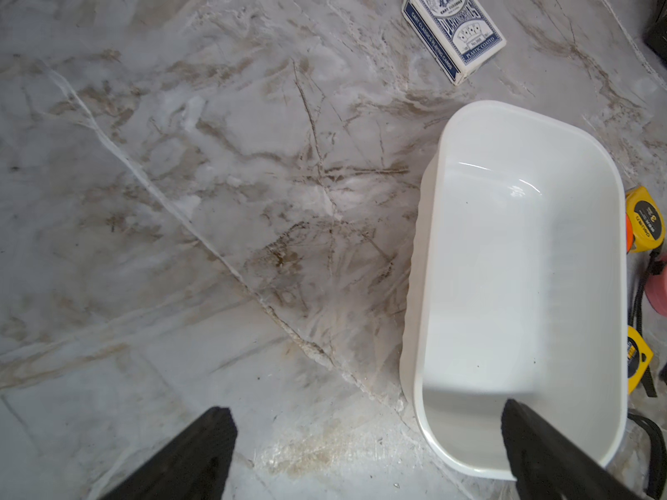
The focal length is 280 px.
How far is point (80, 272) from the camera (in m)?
0.20
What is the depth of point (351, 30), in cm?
26.9
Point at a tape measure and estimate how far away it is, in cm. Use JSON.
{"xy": [646, 221], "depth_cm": 28.3}
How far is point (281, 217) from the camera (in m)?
0.23
